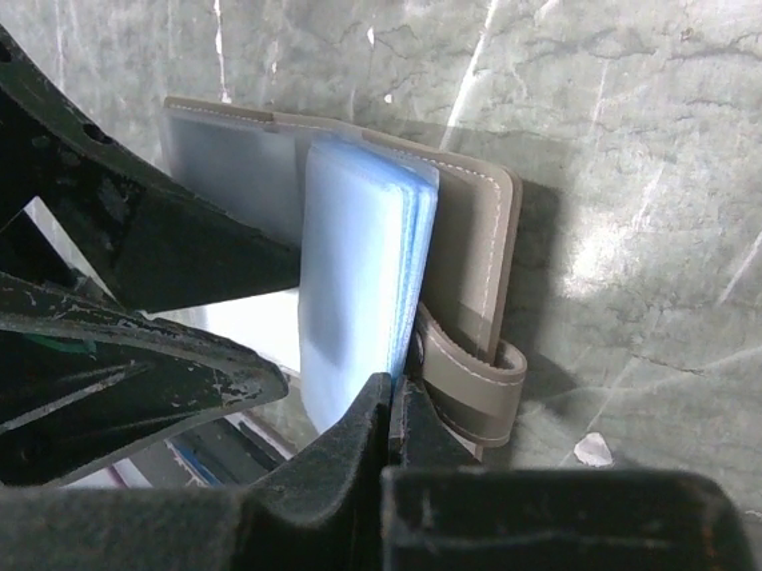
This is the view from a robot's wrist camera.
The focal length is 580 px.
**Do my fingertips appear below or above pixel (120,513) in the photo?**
above

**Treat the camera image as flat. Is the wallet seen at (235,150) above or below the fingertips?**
above

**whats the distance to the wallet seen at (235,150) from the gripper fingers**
approximately 10.7 cm

